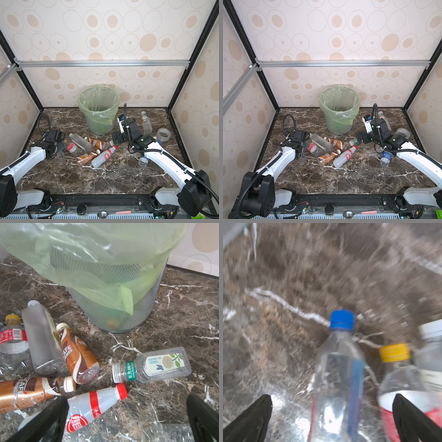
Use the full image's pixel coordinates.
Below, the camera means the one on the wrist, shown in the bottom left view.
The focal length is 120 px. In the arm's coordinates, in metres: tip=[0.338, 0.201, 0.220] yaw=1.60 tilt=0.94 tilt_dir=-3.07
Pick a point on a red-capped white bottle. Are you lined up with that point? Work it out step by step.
Red-capped white bottle: pixel (92, 405)
Spot straight below the gripper: (131, 398)
Gap right in the picture ~ -0.076 m
Gap up in the picture ~ -0.010 m
Picture right, in the arm's axes = (cos(yaw), sin(yaw)) = (cos(1.60), sin(1.60)) = (-0.029, 1.000)
Picture up, in the arm's axes = (-sin(yaw), cos(yaw)) = (-1.000, -0.029)
Move = gap right * picture right + gap up * picture up = -0.076 * (-0.029, 1.000) + (-0.010) * (-1.000, -0.029) = (0.012, -0.076) m
New position = tip + move = (0.338, 0.201) + (0.012, -0.076) = (0.350, 0.125) m
Length of the move = sqrt(0.012**2 + (-0.076)**2) = 0.077 m
Lined up (within 0.02 m)? 0.077 >= 0.02, so no
